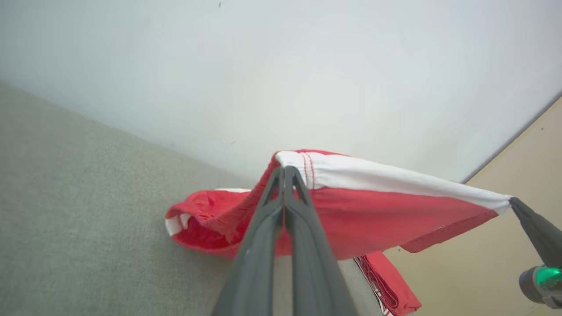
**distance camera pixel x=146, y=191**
Around 0.252 m.

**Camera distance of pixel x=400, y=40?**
0.530 m or so.

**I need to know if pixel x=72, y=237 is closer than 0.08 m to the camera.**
No.

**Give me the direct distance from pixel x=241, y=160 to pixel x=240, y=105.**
Close to 0.157 m.

